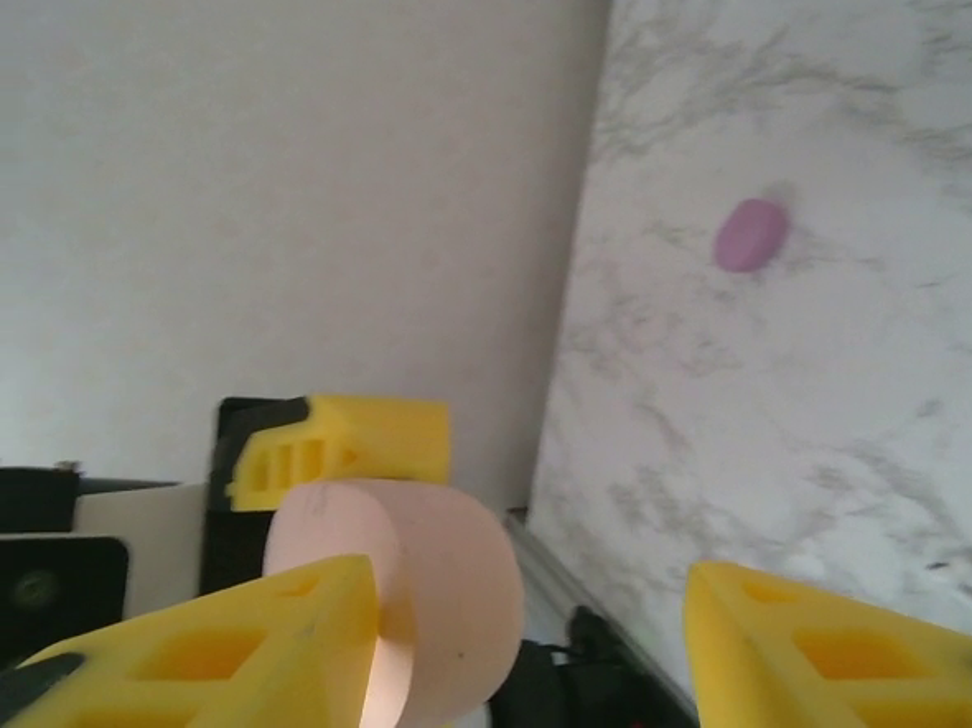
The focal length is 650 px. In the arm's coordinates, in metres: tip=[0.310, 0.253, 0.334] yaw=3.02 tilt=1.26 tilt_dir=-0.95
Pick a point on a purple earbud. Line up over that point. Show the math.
Purple earbud: pixel (750, 236)
Going straight down, the gripper lands: right of the image
Error right in the image ≈ -0.224 m
Error up in the image ≈ 0.220 m
Image right, in the arm's axes = (cos(yaw), sin(yaw)) = (cos(3.02), sin(3.02)) = (-0.993, 0.121)
Image up, in the arm's axes = (-sin(yaw), cos(yaw)) = (-0.121, -0.993)
Move = error right × image right + error up × image up = -0.224 × (-0.993, 0.121) + 0.220 × (-0.121, -0.993) = (0.196, -0.246) m
Target = tip + move = (0.310, 0.253) + (0.196, -0.246) = (0.506, 0.007) m
Distance to move = √(0.196² + (-0.246)²) = 0.315 m
Lined up to begin with (within 0.02 m)? 0.315 ≥ 0.02, so no
